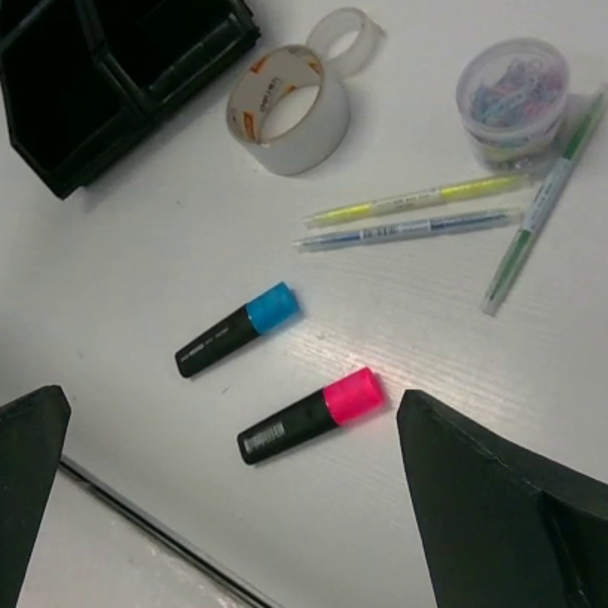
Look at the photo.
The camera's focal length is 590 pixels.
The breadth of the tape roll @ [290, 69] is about 8 cm.
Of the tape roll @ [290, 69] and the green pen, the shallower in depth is the green pen.
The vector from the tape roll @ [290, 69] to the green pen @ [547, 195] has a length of 22 cm.
